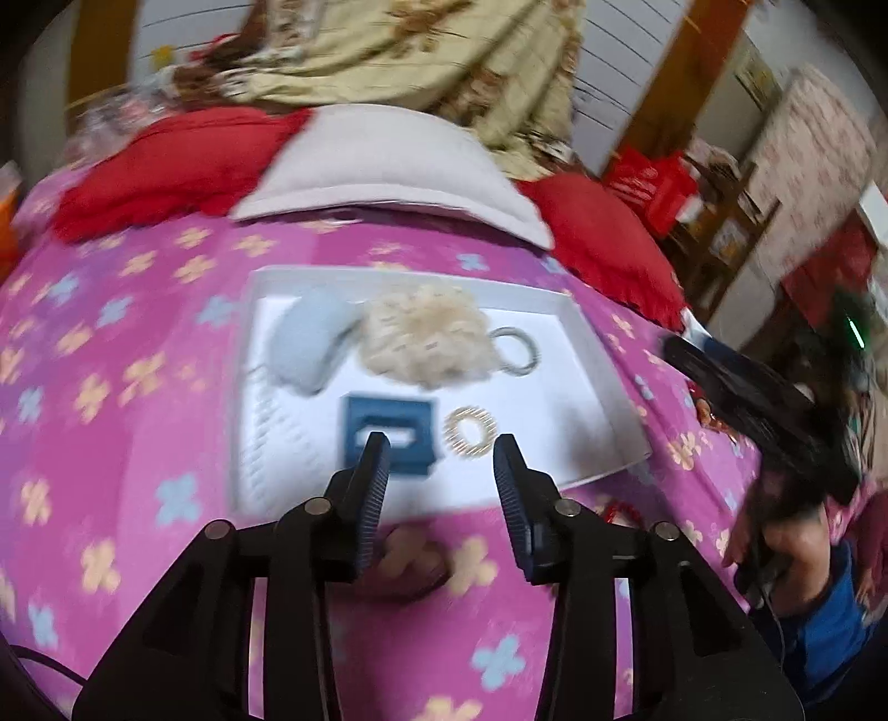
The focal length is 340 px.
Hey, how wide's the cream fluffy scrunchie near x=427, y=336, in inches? 4.3 in
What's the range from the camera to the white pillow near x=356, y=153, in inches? 14.0 in
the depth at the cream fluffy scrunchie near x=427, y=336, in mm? 258 mm
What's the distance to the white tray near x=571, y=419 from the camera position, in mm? 308 mm
